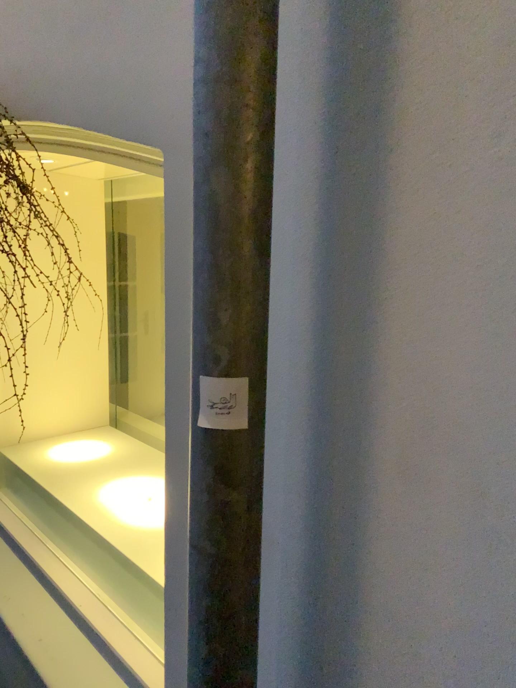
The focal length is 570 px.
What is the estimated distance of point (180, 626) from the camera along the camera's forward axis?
3.02 ft

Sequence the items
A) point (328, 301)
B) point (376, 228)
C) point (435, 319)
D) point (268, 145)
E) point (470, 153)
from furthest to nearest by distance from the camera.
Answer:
point (268, 145), point (328, 301), point (376, 228), point (435, 319), point (470, 153)

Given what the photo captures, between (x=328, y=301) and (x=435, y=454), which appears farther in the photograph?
(x=328, y=301)

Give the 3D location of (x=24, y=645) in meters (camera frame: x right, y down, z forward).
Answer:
(-0.62, 0.82, 1.51)

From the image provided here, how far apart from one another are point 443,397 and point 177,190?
1.67ft

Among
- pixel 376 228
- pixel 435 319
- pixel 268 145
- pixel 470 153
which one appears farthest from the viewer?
pixel 268 145

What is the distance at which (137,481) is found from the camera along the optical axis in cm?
192

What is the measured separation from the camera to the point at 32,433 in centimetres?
233

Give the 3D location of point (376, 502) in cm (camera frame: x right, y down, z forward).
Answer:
(12, 17, 59)

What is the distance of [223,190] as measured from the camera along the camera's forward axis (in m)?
0.51

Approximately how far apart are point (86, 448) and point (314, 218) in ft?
5.96

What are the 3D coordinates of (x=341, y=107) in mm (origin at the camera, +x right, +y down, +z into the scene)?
(87, -237, 590)

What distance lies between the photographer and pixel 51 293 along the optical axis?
1.18 m

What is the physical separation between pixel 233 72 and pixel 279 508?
1.61ft

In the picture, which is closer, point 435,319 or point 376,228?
point 435,319

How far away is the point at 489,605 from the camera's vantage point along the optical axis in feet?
1.66

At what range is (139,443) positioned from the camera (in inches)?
90.8

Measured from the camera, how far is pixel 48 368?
2.20 metres

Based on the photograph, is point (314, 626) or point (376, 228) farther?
point (314, 626)

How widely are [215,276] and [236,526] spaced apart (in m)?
0.24

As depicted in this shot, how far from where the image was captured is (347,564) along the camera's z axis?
630 millimetres

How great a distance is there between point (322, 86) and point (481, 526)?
463 millimetres

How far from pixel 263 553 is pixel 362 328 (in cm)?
34
